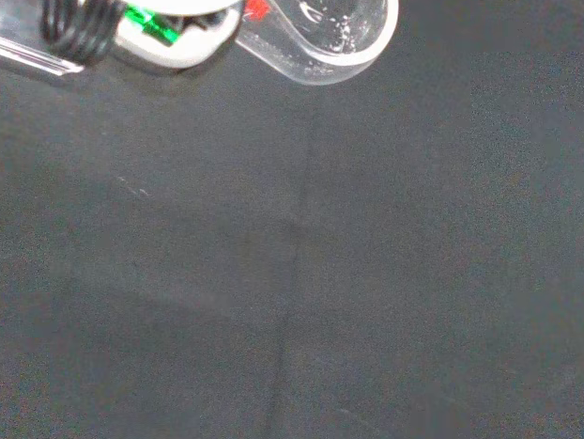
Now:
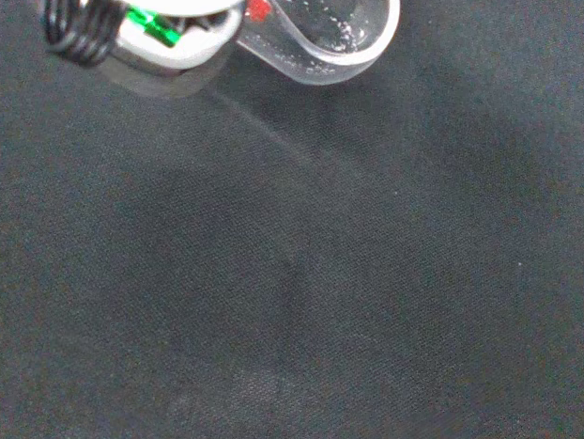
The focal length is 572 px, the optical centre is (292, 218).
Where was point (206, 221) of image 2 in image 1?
[272, 168]
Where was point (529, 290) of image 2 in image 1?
[403, 206]
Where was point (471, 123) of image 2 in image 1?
[378, 138]
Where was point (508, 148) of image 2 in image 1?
[394, 149]
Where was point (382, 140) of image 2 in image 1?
[340, 142]
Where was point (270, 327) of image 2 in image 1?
[299, 209]
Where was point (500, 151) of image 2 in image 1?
[391, 150]
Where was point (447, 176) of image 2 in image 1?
[368, 159]
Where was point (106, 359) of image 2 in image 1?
[241, 213]
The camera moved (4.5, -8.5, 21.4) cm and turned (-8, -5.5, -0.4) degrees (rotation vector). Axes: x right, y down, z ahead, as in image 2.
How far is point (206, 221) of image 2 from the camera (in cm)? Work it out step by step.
In image 1: (272, 168)
Lens distortion: small
Without the rotation = (272, 168) rotated by (8, 5.5, 0.4) degrees = (328, 86)
Parallax in y = 86 - 221 = -135 px
Pixels from centre = 86 - 218 = -132 px
Depth = (focal length * move down - pixels from centre * move ahead) / parallax = (572 * (-8.5) - (-132) * 21.4) / (-135) = (-4862 - (-2824.8)) / (-135) = -2037.2 / (-135) = 15.1 cm
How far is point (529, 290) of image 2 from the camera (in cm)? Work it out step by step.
In image 1: (403, 206)
Lens distortion: small
Without the rotation = (403, 206) rotated by (8, 5.5, 0.4) degrees = (464, 125)
Parallax in y = 125 - 290 = -165 px
Pixels from centre = 125 - 218 = -93 px
Depth = (focal length * move down - pixels from centre * move ahead) / parallax = (572 * (-8.5) - (-93) * 21.4) / (-165) = (-4862 - (-1990.2)) / (-165) = -2871.8 / (-165) = 17.4 cm
